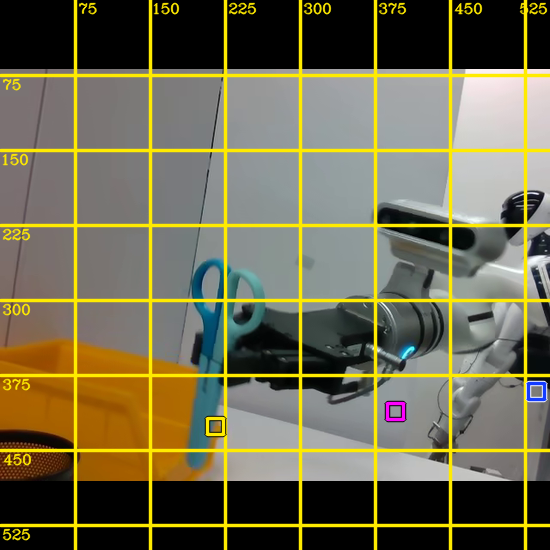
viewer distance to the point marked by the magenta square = 83 centimetres
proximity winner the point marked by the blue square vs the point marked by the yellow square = the point marked by the yellow square
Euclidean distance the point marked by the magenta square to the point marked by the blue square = 194 centimetres
